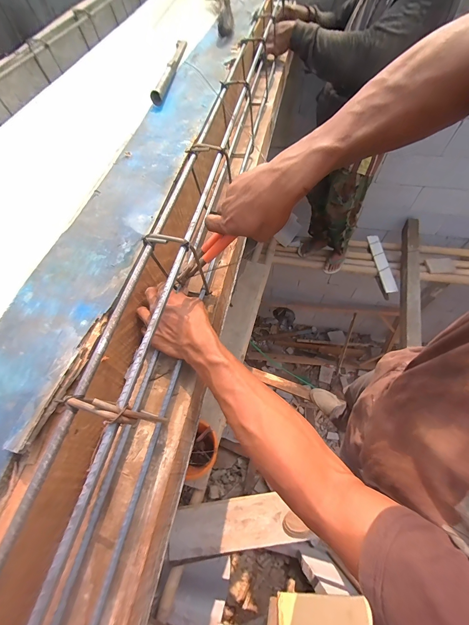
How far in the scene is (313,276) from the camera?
2668 mm

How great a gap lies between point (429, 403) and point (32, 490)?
0.41 m

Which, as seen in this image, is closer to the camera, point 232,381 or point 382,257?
point 232,381

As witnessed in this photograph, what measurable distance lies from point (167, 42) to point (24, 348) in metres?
1.04

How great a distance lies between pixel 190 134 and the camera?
0.58 meters

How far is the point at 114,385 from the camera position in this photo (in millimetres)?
396

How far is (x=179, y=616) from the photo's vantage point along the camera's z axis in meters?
1.09

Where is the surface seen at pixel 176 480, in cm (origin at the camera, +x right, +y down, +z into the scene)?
(-8.3, 23.8, 37.2)

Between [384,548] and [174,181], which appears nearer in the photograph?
[384,548]

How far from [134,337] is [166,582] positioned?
55.06 inches

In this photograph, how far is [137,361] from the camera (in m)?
0.27

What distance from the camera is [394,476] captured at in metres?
0.30

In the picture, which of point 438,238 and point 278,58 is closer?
point 278,58

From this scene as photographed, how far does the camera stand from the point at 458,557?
0.19 meters

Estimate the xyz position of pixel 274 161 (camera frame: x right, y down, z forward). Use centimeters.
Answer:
(4.8, -18.1, 31.4)

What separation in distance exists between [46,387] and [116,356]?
9.9 centimetres

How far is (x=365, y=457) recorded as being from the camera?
39.9 cm

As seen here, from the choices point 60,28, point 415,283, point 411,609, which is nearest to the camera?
point 411,609

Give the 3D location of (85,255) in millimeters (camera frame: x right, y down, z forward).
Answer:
(-238, -91, 419)

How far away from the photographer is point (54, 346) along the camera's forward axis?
1.125 ft

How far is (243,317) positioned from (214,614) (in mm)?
1389

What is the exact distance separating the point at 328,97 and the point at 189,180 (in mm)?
971

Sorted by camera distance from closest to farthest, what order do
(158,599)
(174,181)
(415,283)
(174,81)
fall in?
(174,181) < (174,81) < (158,599) < (415,283)
